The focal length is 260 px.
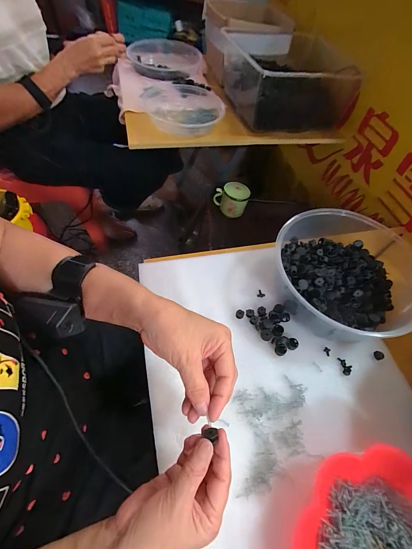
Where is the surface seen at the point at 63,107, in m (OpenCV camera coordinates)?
(-0.490, -0.577, 0.962)

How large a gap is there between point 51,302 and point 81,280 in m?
0.038

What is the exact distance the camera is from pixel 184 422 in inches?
13.22

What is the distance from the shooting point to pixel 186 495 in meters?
0.220

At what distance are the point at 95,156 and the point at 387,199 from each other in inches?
41.48

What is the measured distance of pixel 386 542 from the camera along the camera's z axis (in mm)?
254

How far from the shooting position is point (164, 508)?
0.214 metres

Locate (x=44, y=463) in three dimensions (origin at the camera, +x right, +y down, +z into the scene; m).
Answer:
(-0.183, 0.218, 0.290)

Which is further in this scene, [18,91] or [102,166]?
[102,166]

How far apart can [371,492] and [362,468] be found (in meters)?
0.030

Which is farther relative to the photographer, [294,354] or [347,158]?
[347,158]

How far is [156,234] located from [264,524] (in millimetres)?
1287

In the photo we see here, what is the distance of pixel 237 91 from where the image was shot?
109.0 cm

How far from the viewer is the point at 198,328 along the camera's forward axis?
25.8 cm

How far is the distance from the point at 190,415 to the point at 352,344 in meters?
0.303

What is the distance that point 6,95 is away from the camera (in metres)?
0.725

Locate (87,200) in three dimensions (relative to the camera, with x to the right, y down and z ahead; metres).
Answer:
(-0.476, -0.292, 1.092)

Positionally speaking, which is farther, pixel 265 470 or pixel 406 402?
pixel 406 402

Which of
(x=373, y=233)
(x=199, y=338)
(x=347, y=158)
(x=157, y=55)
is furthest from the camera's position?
(x=157, y=55)

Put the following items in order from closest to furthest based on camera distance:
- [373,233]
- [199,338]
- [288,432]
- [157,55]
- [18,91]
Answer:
[199,338]
[288,432]
[373,233]
[18,91]
[157,55]

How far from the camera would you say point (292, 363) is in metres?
0.385

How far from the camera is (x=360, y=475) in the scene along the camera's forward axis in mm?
283

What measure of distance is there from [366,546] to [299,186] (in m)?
1.286
